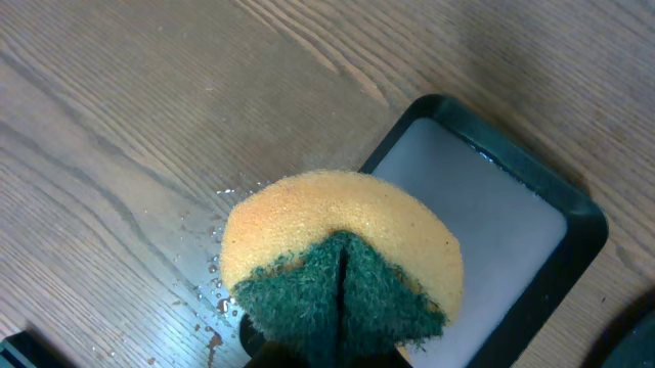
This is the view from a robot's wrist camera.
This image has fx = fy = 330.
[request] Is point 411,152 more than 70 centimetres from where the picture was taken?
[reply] No.
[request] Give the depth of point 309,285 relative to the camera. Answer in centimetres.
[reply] 7.0 centimetres.
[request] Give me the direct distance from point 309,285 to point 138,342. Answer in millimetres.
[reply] 333 millimetres.
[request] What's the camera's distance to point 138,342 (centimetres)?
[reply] 31.7 centimetres.
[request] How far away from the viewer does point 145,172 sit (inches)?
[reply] 13.1 inches.
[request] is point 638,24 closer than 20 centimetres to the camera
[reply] No.
